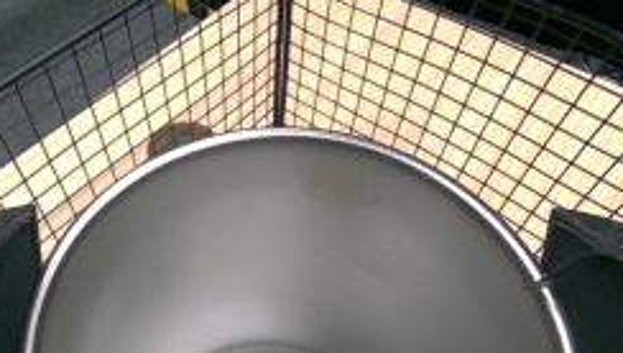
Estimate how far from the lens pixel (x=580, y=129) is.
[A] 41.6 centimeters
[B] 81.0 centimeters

[A]

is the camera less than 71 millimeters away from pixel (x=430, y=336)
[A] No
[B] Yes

[A]

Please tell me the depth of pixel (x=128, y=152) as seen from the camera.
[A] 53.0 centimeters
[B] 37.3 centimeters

[B]

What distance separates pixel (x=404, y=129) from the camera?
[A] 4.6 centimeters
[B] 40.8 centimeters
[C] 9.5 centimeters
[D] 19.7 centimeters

[B]

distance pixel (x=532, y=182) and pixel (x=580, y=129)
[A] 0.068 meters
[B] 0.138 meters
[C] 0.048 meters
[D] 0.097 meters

[A]

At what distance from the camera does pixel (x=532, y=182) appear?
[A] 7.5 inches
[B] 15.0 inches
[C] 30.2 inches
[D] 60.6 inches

[B]

